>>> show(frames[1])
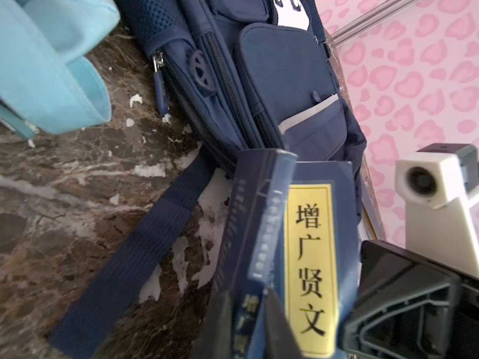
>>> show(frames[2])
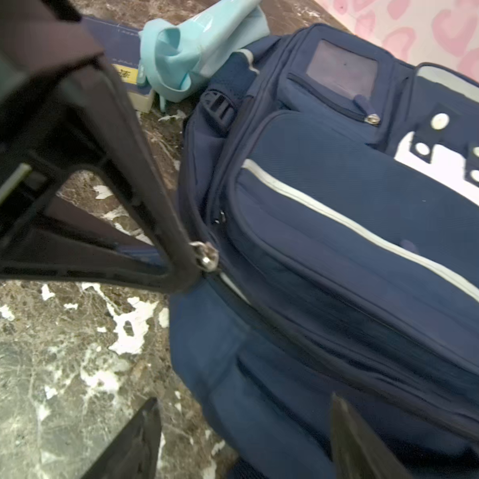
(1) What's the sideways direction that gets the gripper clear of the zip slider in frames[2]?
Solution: left
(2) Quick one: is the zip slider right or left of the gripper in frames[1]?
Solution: left
